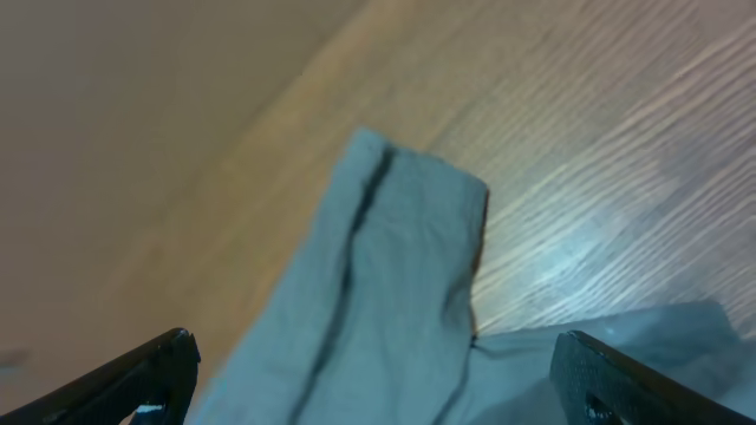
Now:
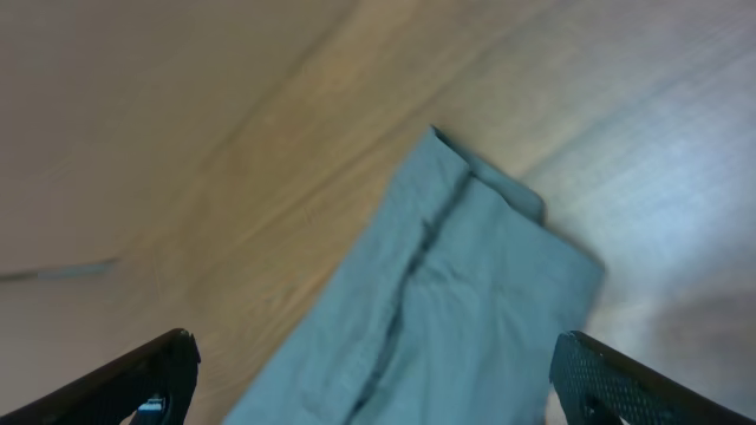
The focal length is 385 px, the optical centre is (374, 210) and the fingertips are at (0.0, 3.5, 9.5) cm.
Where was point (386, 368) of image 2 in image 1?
[342, 327]
